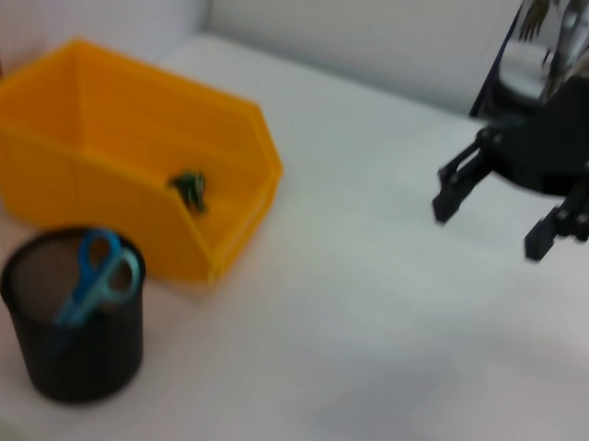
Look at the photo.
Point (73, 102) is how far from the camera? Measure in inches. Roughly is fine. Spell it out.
Twenty inches

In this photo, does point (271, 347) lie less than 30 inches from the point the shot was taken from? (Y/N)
Y

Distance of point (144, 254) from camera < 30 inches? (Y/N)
Y

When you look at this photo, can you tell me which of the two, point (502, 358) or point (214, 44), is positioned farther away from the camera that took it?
Point (214, 44)

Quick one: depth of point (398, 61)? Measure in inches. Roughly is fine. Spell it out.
Thirty inches

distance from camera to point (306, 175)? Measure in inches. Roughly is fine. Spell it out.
Twenty-four inches

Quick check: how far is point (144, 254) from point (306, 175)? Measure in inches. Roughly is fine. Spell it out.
Nine inches

